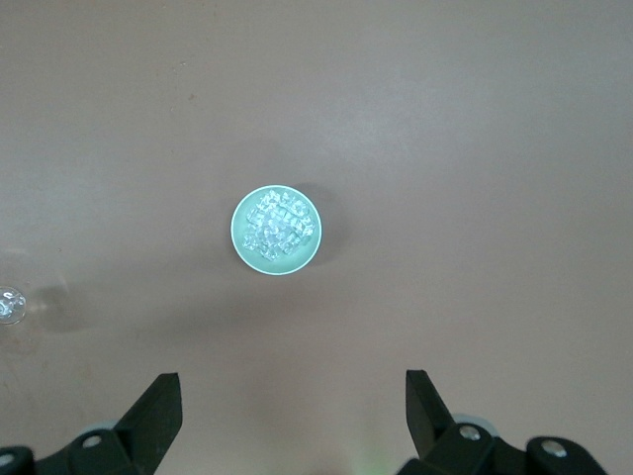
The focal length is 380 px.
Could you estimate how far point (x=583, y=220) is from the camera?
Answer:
Close to 61.4 centimetres.
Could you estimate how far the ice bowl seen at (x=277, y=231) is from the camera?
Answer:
Close to 59.6 centimetres.
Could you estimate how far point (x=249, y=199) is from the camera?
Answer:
Close to 57.3 centimetres.
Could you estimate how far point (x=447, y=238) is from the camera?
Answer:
Close to 62.0 centimetres.
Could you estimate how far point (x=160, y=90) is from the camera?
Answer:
Close to 59.0 centimetres.
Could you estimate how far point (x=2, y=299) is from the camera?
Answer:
Close to 64.5 centimetres.
